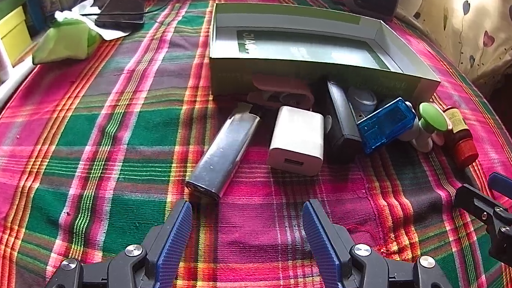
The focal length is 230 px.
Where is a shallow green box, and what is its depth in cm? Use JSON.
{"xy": [306, 72], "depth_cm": 17.2}
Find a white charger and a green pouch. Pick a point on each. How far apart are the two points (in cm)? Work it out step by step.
White charger: at (297, 140), depth ≈ 13.8 cm
Green pouch: at (68, 41), depth ≈ 20.6 cm
Offset across the image ≈ 27.9 cm
Depth offset = 20.6 − 13.8 = 6.8 cm
Straight-line distance = √(offset across the image² + depth offset²) = √(27.9² + 6.8²) = 28.7 cm
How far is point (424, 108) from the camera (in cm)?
15.5
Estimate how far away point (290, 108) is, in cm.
15.7
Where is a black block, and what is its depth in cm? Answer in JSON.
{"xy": [341, 124], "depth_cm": 14.0}
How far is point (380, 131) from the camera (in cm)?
15.0
